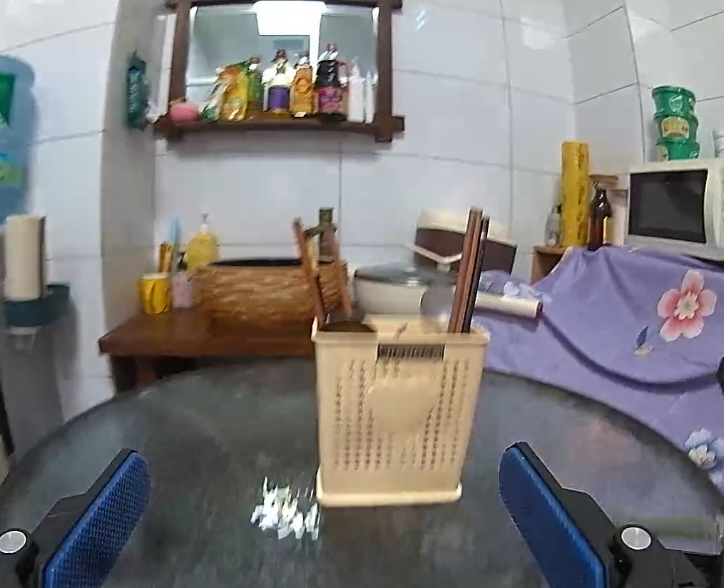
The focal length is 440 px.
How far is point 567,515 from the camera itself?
7.6 cm

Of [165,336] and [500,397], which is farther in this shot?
[165,336]

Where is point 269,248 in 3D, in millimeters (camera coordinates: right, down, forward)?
(-286, -144, 1345)

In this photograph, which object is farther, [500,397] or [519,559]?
[500,397]

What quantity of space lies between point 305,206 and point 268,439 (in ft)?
3.21

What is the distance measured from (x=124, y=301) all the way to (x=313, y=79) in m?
0.84

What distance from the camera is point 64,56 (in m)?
0.79

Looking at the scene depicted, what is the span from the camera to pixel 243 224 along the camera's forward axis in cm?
132.1

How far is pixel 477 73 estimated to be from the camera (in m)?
1.36

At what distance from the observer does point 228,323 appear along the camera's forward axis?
0.99 meters

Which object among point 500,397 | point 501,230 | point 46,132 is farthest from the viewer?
point 501,230

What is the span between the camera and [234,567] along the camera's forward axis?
26.6 centimetres

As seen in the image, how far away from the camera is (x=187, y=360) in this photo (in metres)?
0.98

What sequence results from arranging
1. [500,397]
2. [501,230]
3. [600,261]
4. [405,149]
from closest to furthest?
[500,397] < [600,261] < [501,230] < [405,149]

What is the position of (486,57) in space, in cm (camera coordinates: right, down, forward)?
(45.5, -84.6, 135.8)

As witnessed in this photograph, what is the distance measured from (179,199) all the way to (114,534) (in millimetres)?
1352

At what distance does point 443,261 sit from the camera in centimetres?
107.5

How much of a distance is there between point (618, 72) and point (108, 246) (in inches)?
64.11

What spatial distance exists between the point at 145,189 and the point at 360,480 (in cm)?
114.7

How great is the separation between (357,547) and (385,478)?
70 mm

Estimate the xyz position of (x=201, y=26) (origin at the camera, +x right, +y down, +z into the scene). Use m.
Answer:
(-0.514, -0.915, 1.201)

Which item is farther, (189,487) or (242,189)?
(242,189)

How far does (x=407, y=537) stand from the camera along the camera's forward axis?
316 millimetres
